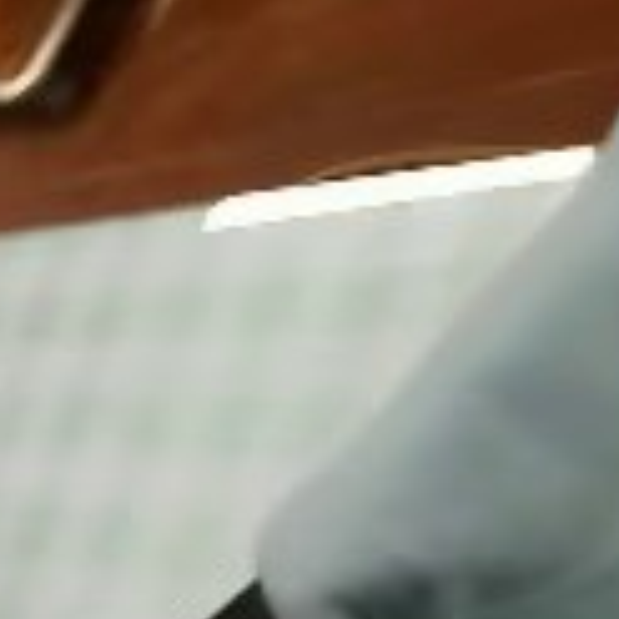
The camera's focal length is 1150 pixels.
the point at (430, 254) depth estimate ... 667 millimeters
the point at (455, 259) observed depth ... 654 millimeters
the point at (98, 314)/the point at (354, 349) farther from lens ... the point at (98, 314)
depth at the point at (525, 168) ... 649 millimeters
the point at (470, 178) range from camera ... 669 millimeters
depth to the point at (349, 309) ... 688 millimeters
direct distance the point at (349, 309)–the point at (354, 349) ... 28 millimeters
